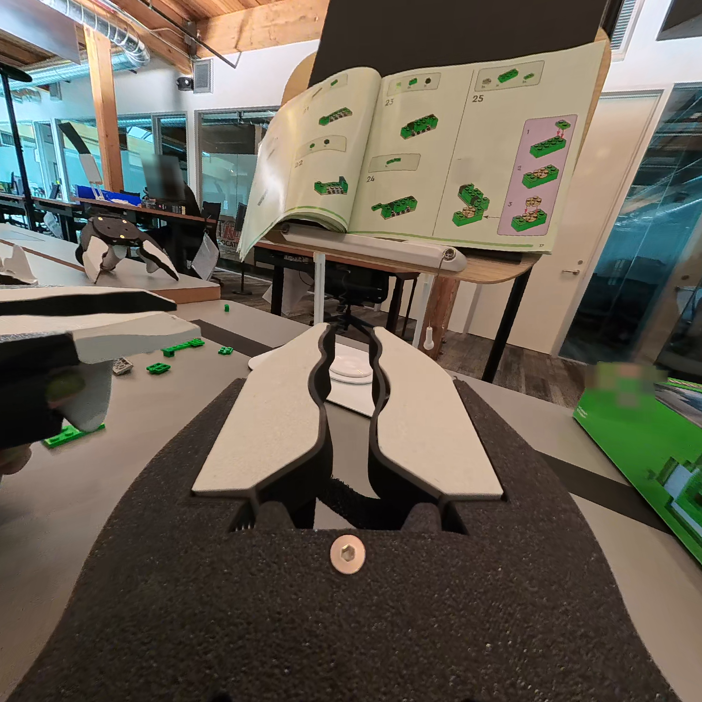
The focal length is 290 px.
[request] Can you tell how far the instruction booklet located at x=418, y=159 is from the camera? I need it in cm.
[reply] Roughly 29.2cm from the viewpoint.
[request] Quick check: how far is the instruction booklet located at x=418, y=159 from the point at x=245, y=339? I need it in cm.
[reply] Roughly 32.9cm.
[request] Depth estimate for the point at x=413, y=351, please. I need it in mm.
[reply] Estimated at 108mm.
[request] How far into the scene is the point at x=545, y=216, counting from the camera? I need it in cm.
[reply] 24.9cm, roughly.
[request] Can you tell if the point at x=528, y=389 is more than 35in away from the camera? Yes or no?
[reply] yes
